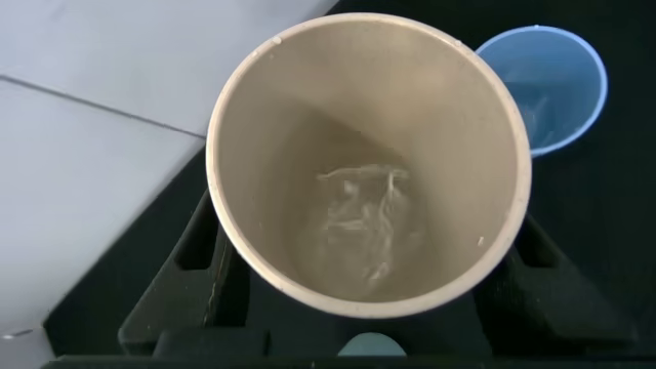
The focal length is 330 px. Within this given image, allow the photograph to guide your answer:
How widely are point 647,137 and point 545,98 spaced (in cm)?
7.5

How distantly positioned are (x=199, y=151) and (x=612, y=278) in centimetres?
42.9

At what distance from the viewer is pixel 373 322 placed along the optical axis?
308 mm

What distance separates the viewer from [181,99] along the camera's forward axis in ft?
1.201

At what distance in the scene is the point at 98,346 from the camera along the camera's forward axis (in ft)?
1.510

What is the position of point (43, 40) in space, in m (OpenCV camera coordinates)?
(-0.223, -0.114, 0.263)

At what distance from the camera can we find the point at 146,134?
0.375 m

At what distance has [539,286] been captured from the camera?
0.239 feet

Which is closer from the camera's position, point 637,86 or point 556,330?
point 556,330

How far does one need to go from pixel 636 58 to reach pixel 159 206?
505mm

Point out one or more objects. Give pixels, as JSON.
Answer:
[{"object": "blue cup", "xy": [548, 83]}, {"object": "beige cup", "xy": [369, 163]}]

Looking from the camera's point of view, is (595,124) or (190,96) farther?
(190,96)

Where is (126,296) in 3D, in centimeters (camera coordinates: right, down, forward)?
(-26.5, 15.4, 44.6)

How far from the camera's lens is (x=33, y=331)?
503mm

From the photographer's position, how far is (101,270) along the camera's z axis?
473 millimetres

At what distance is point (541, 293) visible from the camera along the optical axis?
0.071 metres

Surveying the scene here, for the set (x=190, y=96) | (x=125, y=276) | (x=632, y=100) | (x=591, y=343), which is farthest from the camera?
(x=125, y=276)

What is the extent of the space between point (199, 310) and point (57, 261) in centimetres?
49.9
